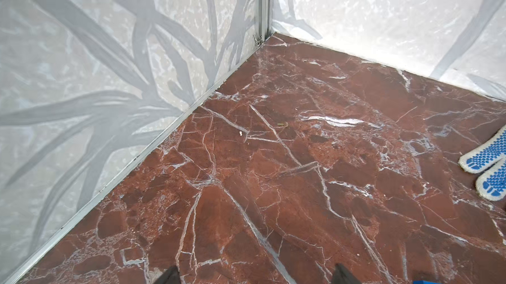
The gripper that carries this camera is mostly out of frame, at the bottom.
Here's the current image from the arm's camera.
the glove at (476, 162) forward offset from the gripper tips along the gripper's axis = 17 centimetres
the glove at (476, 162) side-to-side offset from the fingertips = right: 31 centimetres
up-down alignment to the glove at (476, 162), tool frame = down: 2 centimetres
